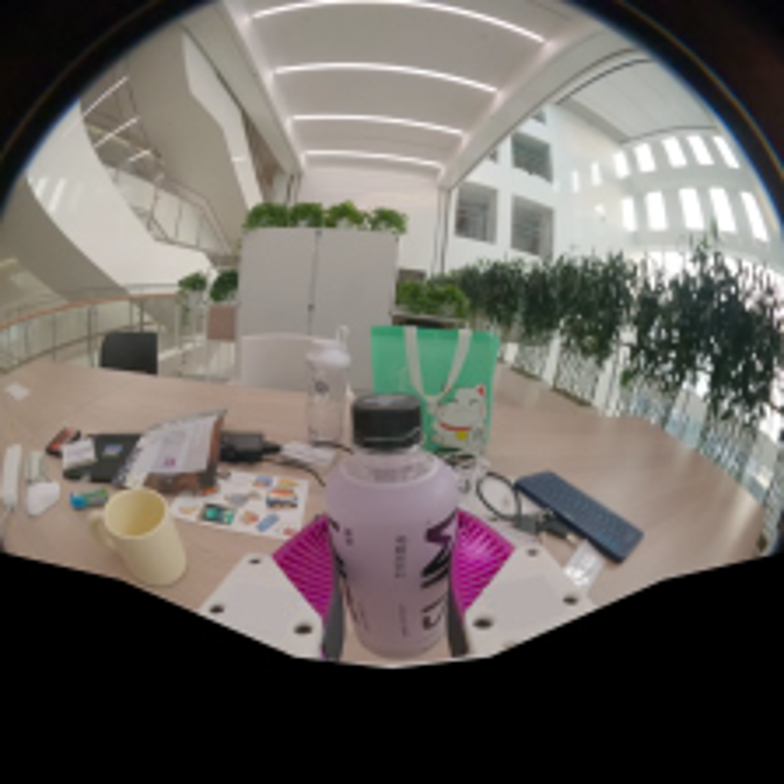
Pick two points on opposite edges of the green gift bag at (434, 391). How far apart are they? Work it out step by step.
Real size: about 24.7 cm
Endpoints: (373, 388), (492, 394)
Size in the image = sqrt((492 - 373)^2 + (394 - 388)^2) = 119 px
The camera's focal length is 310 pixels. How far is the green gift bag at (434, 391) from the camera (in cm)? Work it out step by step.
Distance = focal length * real size / size in the image = 310 * 24.7 / 119 = 64.3 cm
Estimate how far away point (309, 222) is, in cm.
253.7
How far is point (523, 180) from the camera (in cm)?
486.7
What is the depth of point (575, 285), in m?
2.599
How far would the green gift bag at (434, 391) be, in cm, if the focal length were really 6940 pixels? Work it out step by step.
Distance = focal length * real size / size in the image = 6940 * 24.7 / 119 = 1440.5 cm
